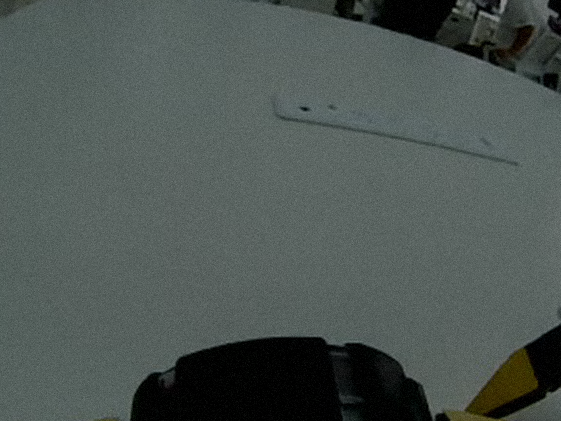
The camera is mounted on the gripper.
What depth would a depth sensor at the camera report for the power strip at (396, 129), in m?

0.404 m

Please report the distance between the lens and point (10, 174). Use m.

0.232 m

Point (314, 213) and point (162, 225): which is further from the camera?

Point (314, 213)

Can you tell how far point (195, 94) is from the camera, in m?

0.368 m

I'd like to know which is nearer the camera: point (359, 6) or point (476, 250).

Point (476, 250)

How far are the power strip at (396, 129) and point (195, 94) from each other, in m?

0.200 m

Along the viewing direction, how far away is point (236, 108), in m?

0.362 m

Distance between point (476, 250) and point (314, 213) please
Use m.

0.120 m

